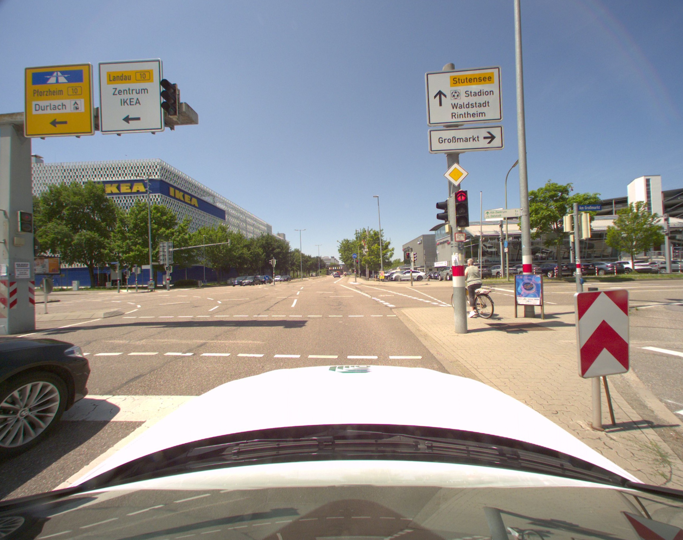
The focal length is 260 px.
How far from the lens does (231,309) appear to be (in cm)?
1041

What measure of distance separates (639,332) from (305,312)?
8.78m

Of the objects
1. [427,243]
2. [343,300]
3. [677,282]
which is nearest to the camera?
[343,300]

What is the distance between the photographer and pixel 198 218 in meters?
74.2

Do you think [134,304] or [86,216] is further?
[86,216]

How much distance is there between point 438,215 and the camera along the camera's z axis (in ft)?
20.7

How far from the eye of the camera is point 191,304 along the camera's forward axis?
13100 mm

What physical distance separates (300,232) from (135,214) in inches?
1119

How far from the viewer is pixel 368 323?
23.2 feet

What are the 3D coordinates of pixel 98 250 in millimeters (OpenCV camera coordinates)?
(-41794, -3078, 43159)

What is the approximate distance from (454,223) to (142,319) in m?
51.1

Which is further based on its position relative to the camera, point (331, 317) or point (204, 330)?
point (331, 317)

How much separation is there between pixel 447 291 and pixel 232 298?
13.2m

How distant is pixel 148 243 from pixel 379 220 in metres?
39.3

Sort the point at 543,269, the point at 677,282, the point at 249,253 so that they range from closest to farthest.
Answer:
the point at 677,282 < the point at 543,269 < the point at 249,253

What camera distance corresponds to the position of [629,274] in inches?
933

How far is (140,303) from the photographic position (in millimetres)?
14829

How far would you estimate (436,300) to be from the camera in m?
12.0

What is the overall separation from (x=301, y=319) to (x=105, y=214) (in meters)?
57.4

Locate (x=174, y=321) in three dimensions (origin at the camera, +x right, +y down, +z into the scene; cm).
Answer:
(-549, 166, 819)

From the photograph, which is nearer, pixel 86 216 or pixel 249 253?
pixel 86 216

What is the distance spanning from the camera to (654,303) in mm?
9072

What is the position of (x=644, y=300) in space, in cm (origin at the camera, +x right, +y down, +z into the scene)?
(1138, 122, 976)
